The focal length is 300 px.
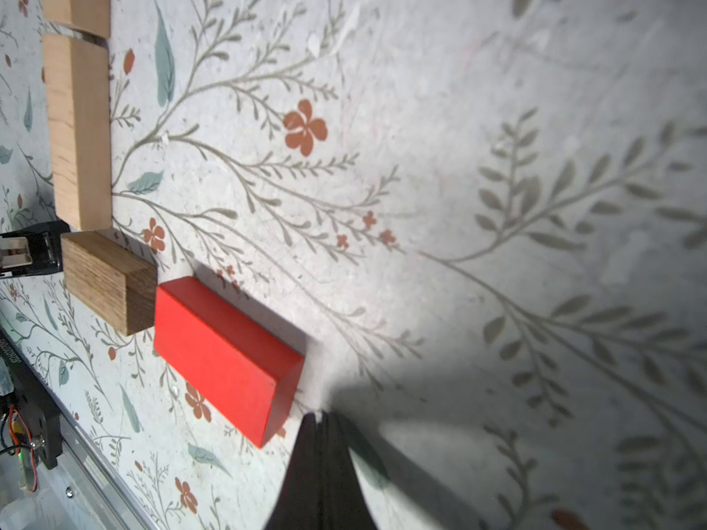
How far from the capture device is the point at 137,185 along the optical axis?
12.5 cm

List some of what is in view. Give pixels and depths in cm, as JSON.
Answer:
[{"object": "dark wooden block", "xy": [105, 279], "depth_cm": 12.3}, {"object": "red block", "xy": [225, 354], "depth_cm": 9.4}]

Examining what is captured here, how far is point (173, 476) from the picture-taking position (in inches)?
6.29

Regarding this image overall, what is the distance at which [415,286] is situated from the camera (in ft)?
0.266

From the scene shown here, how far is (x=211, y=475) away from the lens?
142 mm

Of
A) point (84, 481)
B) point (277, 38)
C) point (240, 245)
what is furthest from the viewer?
point (84, 481)

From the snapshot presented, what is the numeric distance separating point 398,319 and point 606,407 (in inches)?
1.82

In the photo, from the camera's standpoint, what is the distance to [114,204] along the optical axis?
13.6cm

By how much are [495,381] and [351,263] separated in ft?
0.151

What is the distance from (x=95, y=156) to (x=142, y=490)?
0.195m

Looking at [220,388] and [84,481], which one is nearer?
[220,388]

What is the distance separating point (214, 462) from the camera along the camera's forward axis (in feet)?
0.454

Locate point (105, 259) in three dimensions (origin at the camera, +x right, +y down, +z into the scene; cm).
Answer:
(-11.3, -0.2, 12.4)

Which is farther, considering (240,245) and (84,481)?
(84,481)

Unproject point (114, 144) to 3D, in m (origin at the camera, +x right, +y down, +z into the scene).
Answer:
(-0.112, -0.052, 0.127)

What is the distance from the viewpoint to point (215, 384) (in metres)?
0.099

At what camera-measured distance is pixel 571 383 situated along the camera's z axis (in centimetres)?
7.1

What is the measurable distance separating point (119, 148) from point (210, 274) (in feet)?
0.242
